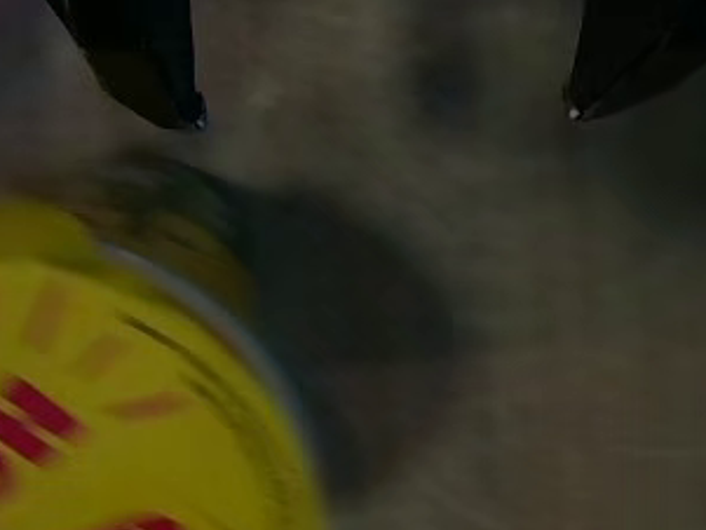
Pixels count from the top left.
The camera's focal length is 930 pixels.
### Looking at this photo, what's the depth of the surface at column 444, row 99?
approx. 23.2 centimetres

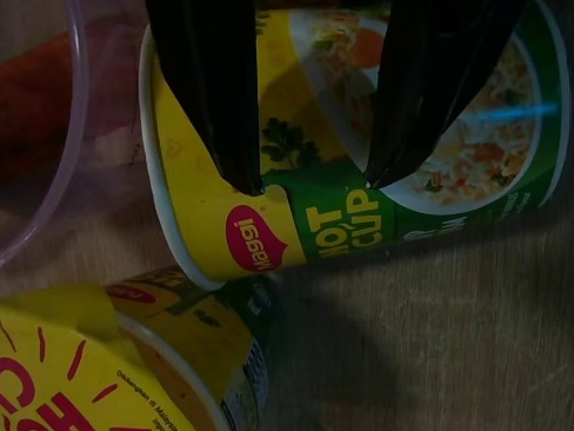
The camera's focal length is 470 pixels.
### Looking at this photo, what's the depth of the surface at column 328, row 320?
approx. 20.5 centimetres

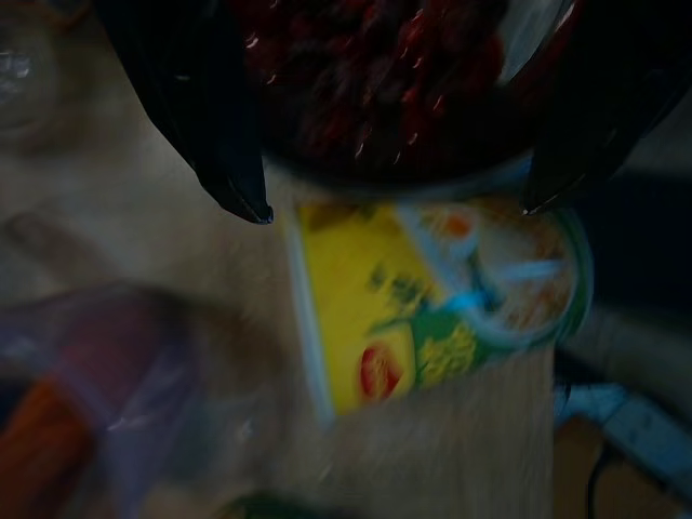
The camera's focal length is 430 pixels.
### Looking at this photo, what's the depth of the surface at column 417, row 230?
approx. 16.9 centimetres

